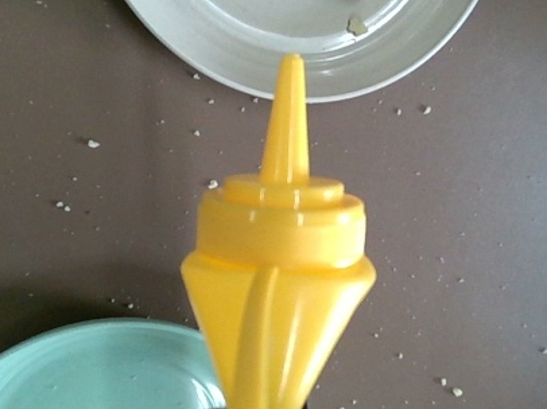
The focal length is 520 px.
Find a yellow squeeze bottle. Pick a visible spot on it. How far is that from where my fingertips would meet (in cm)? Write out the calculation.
Where the fingertips would meet: pixel (280, 392), depth ≈ 16.4 cm
Yellow squeeze bottle: pixel (279, 271), depth ≈ 11.0 cm
Ahead = object depth − fingertip depth = 11.0 − 16.4 = -5.4 cm
Right of the fingertips ≈ 0.3 cm
Down from the fingertips ≈ -4.5 cm
Straight-line distance = √(ahead² + right² + down²) = √((-5.4)² + 0.3² + (-4.5)²) = 7.0 cm
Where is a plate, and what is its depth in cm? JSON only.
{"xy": [228, 18], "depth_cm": 25.4}
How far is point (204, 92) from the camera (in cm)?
26.9
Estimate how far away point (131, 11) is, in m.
0.248
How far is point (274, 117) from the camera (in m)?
0.132
